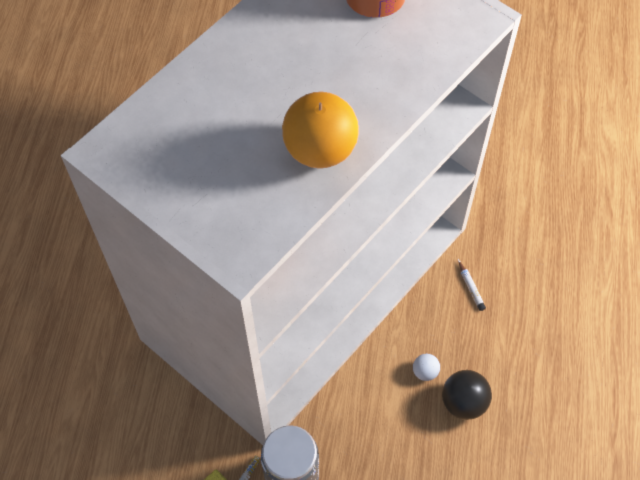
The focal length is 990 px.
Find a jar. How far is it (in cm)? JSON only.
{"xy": [290, 455], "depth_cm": 128.5}
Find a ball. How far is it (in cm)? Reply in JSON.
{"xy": [426, 367], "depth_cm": 144.2}
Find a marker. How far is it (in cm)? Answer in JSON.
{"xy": [472, 287], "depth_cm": 153.2}
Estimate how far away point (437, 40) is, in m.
1.122
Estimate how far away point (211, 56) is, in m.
1.112
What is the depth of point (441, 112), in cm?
127.8
